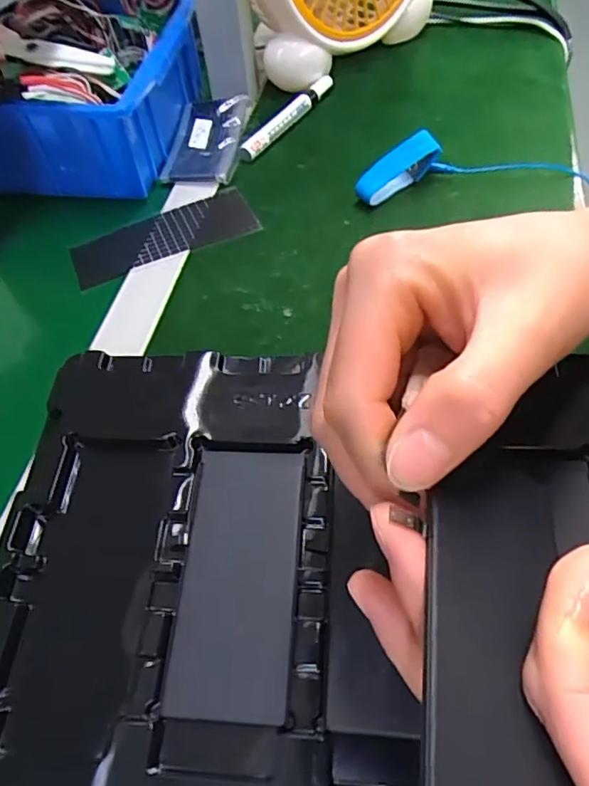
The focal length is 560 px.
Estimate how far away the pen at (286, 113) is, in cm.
52.1
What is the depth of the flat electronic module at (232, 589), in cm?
23.5
